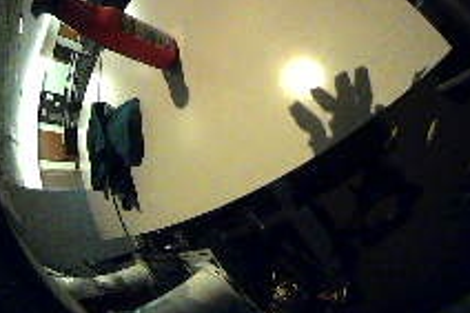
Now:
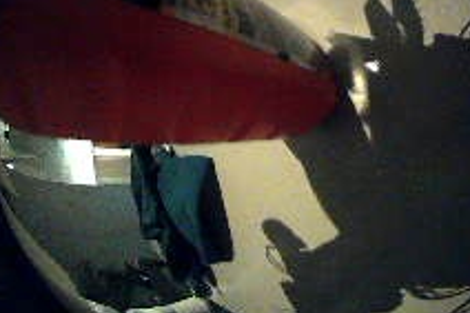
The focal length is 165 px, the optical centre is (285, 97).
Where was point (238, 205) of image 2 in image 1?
[146, 119]
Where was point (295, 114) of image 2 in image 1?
[155, 61]
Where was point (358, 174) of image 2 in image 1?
[178, 84]
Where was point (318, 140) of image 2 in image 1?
[170, 77]
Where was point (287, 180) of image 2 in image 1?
[161, 95]
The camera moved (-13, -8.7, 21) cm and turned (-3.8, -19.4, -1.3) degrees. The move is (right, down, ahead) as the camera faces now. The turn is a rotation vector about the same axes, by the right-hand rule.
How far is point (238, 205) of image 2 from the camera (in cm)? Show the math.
Match in image 1: (146, 119)
Lens distortion: too large to triangulate
Depth by eye ~ 14.0 cm
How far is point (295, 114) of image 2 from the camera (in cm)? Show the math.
Match in image 1: (155, 61)
Lens distortion: too large to triangulate
Depth by eye ~ 6.5 cm
